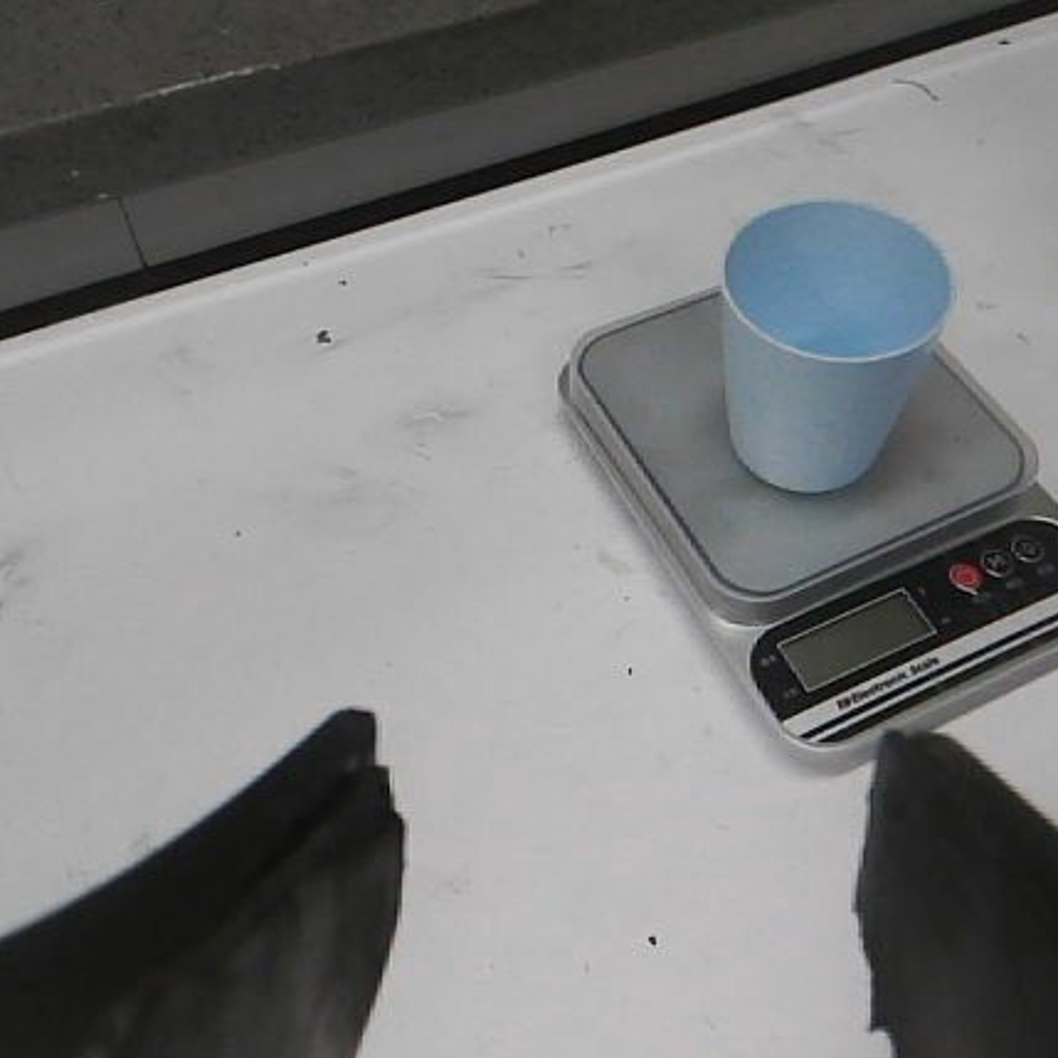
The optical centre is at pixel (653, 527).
Using the camera axes x right, y down, z forward, what are the x, y, z coordinates of the pale blue cup in inches?
(2.5, -3.4, 16.9)

